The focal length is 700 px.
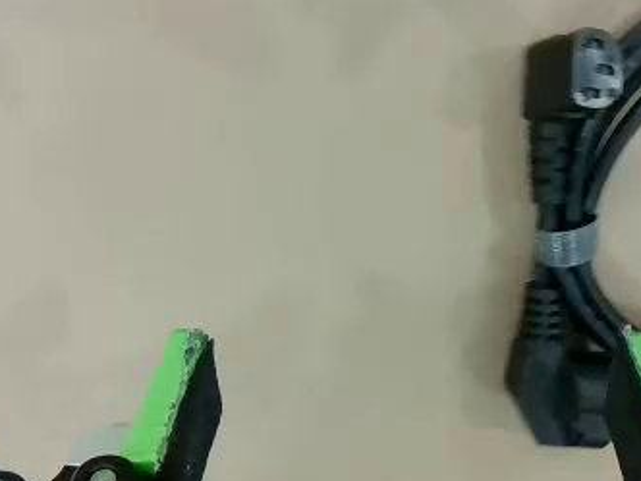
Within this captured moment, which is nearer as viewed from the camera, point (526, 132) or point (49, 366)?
point (526, 132)

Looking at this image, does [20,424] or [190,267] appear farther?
[20,424]

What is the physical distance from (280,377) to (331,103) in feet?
0.334

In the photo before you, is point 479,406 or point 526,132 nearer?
point 526,132

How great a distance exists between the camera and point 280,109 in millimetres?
224

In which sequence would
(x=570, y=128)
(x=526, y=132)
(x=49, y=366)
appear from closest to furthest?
(x=570, y=128) → (x=526, y=132) → (x=49, y=366)

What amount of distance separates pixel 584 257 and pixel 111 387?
18.0 cm

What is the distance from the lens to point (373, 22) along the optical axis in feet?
0.702

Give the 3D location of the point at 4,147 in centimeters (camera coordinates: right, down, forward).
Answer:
(-11.3, -3.2, 23.0)

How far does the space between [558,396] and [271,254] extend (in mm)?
111

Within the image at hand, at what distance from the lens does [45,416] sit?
265 mm

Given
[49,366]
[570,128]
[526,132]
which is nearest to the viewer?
[570,128]

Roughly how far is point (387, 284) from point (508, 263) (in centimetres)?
4.3

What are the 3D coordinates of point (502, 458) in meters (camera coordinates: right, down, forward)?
(0.072, 0.088, 0.266)

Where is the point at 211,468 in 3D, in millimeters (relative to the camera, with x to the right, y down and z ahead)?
(-45, 92, 270)

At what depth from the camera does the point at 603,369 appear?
22.5 cm

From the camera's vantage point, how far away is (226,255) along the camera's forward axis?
9.47 inches

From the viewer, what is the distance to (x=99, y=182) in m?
0.233

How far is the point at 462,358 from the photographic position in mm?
251

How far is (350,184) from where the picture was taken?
0.231 meters

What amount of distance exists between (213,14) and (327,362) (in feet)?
0.420

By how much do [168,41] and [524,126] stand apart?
0.394 feet

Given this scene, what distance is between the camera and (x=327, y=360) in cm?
25.2
